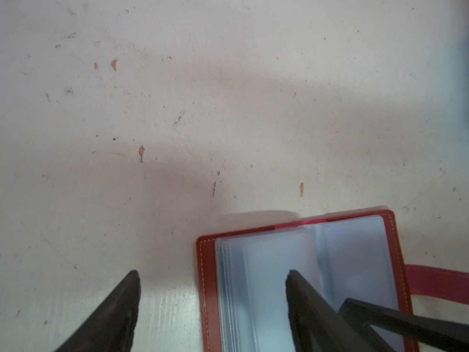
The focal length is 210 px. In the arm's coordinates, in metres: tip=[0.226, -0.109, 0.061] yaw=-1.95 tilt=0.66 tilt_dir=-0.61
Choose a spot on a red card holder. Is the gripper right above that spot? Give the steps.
Red card holder: pixel (454, 286)
Spot straight below the gripper: (198, 257)
Gap right in the image ≈ 0.178 m
Gap up in the image ≈ -0.020 m
Image right, in the arm's axes = (cos(yaw), sin(yaw)) = (cos(-1.95), sin(-1.95)) = (-0.370, -0.929)
Image up, in the arm's axes = (-sin(yaw), cos(yaw)) = (0.929, -0.370)
Move = gap right × image right + gap up × image up = 0.178 × (-0.370, -0.929) + (-0.020) × (0.929, -0.370) = (-0.084, -0.158) m
Goal = tip + move = (0.226, -0.109) + (-0.084, -0.158) = (0.142, -0.267) m
Distance to move = √((-0.084)² + (-0.158)²) = 0.179 m
Lined up (within 0.02 m)? 0.179 ≥ 0.02, so no
